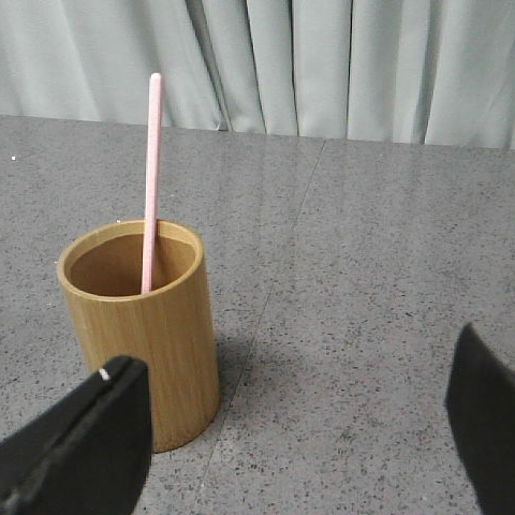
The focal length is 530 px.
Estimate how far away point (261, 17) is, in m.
0.687
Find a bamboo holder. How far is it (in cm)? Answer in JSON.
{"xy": [161, 327], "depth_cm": 29.2}
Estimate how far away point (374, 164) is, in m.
0.688
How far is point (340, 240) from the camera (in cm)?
54.6
